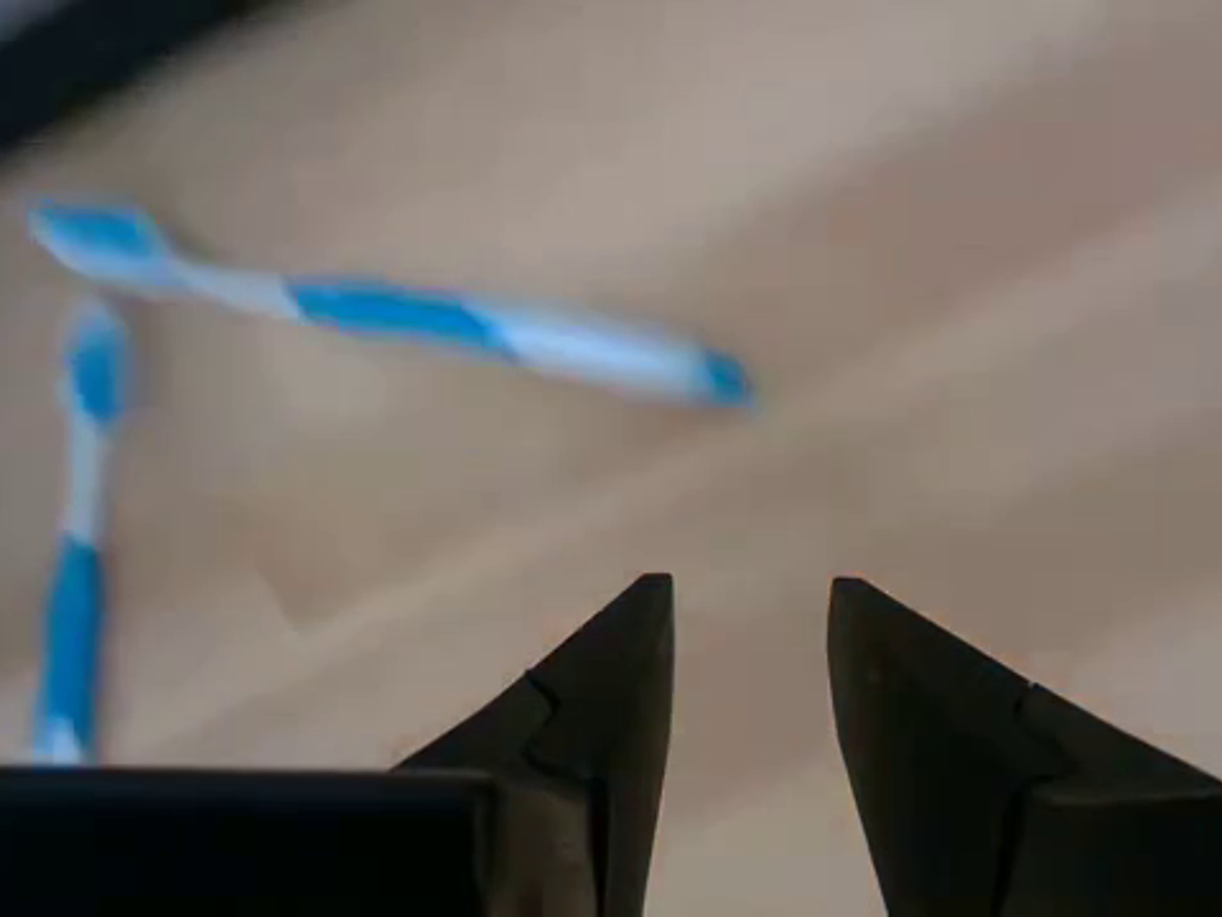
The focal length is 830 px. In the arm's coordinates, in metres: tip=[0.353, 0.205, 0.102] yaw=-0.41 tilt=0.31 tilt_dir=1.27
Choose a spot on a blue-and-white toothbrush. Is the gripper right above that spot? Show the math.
Blue-and-white toothbrush: pixel (108, 243)
Spot straight below the gripper: (728, 522)
Error right in the image ≈ -0.162 m
Error up in the image ≈ 0.075 m
Image right, in the arm's axes = (cos(yaw), sin(yaw)) = (cos(-0.41), sin(-0.41)) = (0.917, -0.399)
Image up, in the arm's axes = (-sin(yaw), cos(yaw)) = (0.399, 0.917)
Move = error right * image right + error up * image up = -0.162 * (0.917, -0.399) + 0.075 * (0.399, 0.917) = (-0.119, 0.133) m
Target = tip + move = (0.353, 0.205) + (-0.119, 0.133) = (0.234, 0.338) m
Distance to move = sqrt((-0.119)^2 + 0.133^2) = 0.178 m
Lined up (within 0.02 m)? 0.178 >= 0.02, so no
